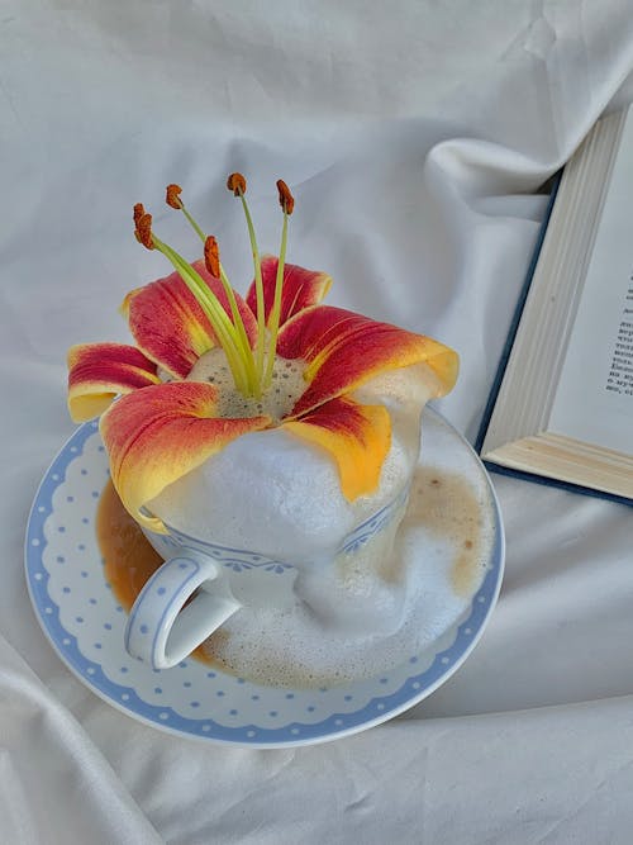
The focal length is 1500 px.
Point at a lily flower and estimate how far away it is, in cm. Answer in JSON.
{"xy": [239, 368], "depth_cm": 44.6}
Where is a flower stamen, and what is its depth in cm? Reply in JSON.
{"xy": [257, 265], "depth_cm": 45.8}
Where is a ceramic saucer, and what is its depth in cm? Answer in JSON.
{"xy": [196, 682], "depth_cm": 46.1}
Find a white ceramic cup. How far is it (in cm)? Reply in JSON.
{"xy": [224, 584], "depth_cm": 44.7}
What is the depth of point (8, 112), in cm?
58.3
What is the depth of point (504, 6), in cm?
57.9
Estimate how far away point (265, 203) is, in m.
0.616
